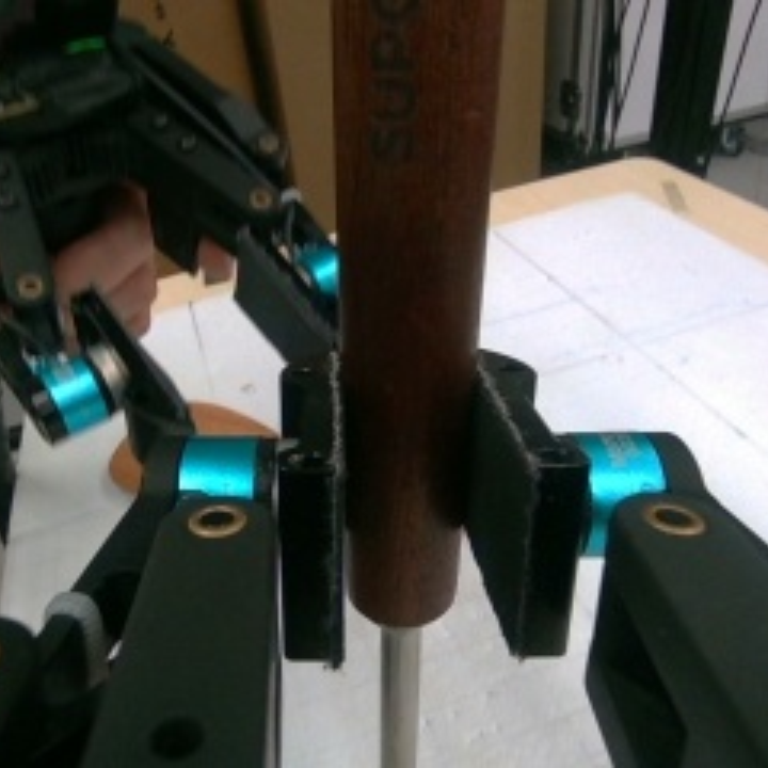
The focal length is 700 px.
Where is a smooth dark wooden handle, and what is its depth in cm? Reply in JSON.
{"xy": [417, 46], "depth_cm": 6.9}
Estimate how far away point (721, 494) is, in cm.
32.0
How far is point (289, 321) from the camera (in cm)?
16.6
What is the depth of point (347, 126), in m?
0.076
